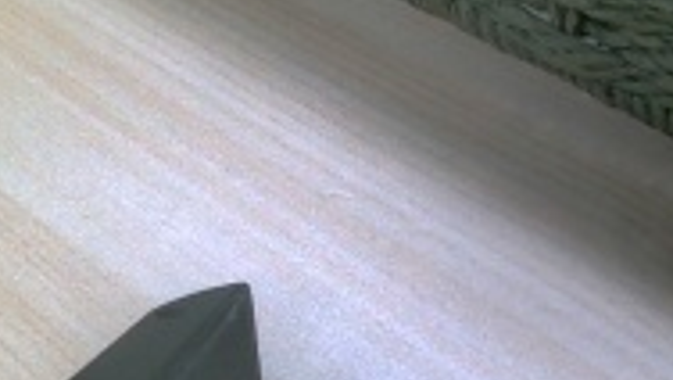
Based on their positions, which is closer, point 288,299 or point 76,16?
point 288,299

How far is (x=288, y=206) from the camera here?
12.5 centimetres

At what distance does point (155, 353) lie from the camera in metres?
0.078

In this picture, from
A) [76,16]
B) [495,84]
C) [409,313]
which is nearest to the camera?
[409,313]

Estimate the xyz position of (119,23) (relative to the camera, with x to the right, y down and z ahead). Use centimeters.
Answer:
(-3.7, -2.9, 15.4)

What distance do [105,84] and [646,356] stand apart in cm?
10.1

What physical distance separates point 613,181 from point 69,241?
0.083 meters

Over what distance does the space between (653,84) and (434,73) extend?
0.037 meters

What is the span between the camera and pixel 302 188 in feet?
0.415

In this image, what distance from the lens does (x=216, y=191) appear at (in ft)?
0.422

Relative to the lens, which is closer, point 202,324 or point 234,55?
point 202,324

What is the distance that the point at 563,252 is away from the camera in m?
0.112

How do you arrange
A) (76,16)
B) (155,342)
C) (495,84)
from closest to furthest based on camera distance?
(155,342), (495,84), (76,16)

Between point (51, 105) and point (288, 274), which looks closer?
point (288, 274)

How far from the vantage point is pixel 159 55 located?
14.8 cm

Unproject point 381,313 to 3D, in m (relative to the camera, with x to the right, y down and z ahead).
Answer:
(0.006, 0.018, 0.111)

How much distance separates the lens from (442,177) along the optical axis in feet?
0.404

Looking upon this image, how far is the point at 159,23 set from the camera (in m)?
0.153

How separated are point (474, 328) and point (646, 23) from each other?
1.97 inches

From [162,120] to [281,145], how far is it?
0.069ft

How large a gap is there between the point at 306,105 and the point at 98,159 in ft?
0.111

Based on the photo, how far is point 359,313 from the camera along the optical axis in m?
0.112

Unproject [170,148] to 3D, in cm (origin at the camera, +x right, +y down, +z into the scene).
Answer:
(-2.6, -0.6, 13.5)
